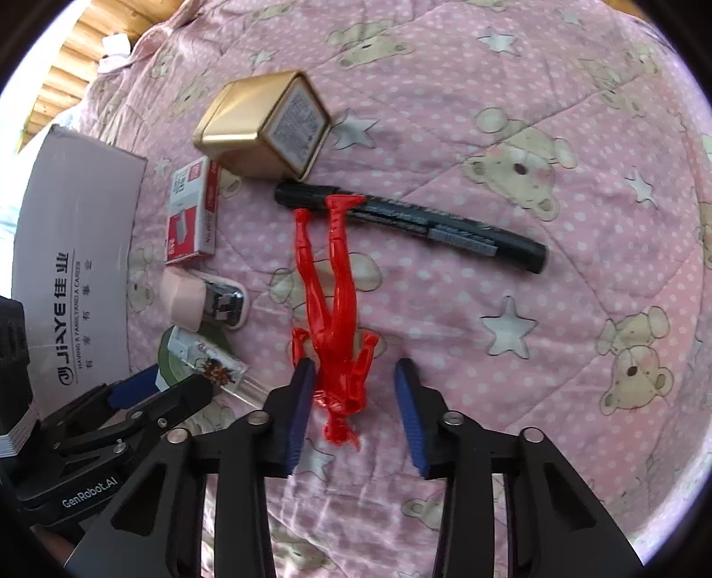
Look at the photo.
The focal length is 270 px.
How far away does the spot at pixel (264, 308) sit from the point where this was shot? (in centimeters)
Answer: 14.4 centimeters
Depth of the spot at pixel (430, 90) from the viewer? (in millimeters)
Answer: 119 millimeters
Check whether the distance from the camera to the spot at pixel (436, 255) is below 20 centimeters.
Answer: yes
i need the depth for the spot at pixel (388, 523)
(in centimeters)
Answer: 12.2 centimeters
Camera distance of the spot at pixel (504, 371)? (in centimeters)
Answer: 10.9 centimeters
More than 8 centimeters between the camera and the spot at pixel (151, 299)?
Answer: yes
